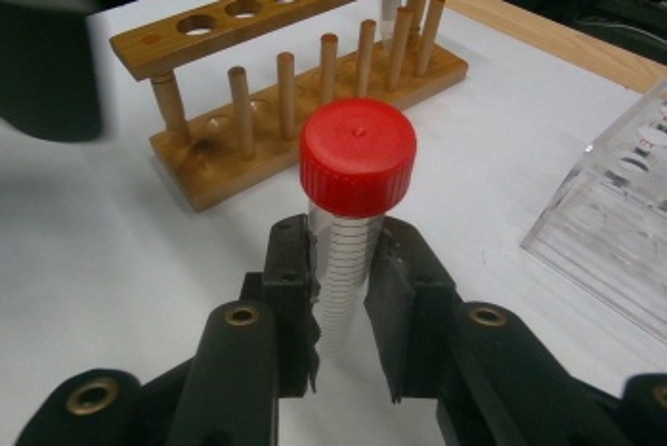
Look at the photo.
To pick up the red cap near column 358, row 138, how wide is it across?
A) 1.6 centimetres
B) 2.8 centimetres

A

